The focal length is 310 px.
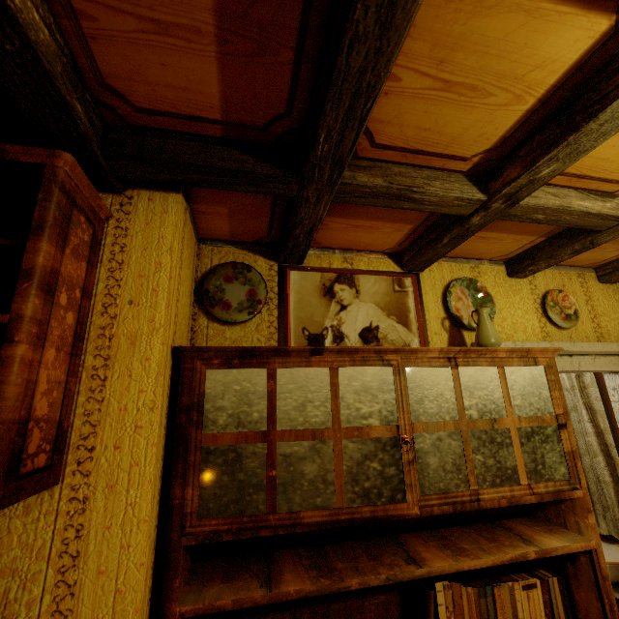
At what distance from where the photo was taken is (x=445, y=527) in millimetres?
1543

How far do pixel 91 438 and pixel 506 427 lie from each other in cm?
167

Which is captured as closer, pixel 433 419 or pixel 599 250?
pixel 433 419

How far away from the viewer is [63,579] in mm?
879

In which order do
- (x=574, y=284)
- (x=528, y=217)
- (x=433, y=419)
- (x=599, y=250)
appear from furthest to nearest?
(x=574, y=284)
(x=599, y=250)
(x=528, y=217)
(x=433, y=419)

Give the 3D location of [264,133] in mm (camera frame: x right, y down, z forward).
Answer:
(-165, -643, 1133)

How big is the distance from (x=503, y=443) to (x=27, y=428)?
1738 millimetres

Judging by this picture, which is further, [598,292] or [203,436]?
[598,292]

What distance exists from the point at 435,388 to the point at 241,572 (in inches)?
42.8

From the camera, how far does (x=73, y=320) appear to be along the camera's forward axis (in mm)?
988

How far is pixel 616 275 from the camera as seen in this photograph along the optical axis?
2.33 meters

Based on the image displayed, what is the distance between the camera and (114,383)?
105 centimetres

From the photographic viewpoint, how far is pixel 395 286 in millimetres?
2029

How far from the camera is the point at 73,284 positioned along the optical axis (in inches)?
38.9

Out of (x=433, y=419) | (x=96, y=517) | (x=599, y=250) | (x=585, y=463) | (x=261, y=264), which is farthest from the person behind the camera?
(x=585, y=463)

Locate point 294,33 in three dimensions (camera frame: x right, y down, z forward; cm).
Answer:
(-4, -74, 82)

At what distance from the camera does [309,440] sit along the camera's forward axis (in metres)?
1.19

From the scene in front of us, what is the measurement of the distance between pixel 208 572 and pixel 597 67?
7.16 ft

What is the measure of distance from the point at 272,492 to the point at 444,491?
2.36 ft

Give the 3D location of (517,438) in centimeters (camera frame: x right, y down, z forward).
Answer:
(96, 59, 142)

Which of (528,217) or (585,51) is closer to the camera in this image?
(585,51)

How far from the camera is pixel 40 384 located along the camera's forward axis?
0.84m

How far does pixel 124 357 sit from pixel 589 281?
3.17 metres
